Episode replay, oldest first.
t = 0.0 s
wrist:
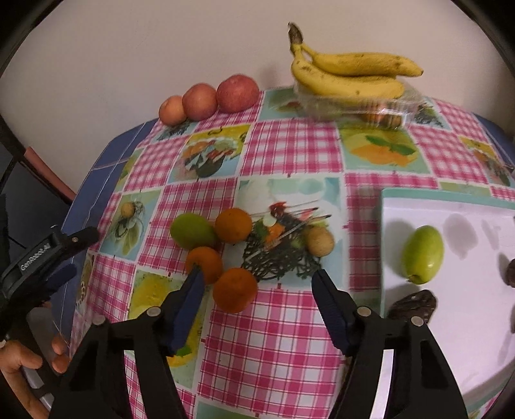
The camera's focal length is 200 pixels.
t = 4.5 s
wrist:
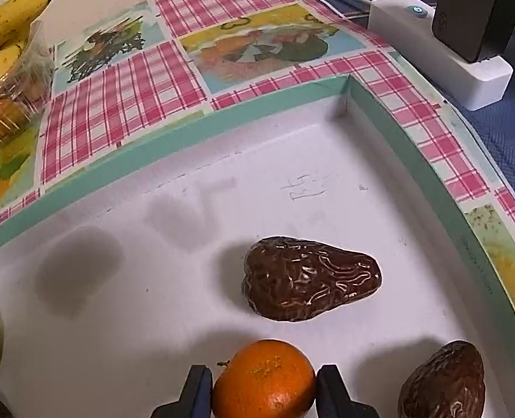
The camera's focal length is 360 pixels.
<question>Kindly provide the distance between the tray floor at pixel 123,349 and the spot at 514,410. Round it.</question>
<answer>18 centimeters.</answer>
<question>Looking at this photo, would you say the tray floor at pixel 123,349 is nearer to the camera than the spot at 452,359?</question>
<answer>No.</answer>
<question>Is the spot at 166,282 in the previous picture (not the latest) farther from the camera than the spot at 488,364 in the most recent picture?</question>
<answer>Yes.</answer>
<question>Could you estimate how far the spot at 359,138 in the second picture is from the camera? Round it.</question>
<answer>19 centimeters.</answer>
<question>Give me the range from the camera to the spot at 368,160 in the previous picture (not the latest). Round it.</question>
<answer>19 centimeters.</answer>
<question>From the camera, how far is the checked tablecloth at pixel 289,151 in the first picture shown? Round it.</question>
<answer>23 centimeters.</answer>
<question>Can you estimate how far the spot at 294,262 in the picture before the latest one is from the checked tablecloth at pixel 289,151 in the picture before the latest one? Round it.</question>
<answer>14 centimeters.</answer>
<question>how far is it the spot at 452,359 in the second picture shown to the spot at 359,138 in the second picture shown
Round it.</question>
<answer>12 centimeters.</answer>
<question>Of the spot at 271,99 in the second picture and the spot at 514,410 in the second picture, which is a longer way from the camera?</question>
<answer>The spot at 271,99 in the second picture.</answer>
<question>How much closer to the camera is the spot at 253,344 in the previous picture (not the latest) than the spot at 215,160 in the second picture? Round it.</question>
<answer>4 centimeters.</answer>
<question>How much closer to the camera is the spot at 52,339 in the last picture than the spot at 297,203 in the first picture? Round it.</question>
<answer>5 centimeters.</answer>
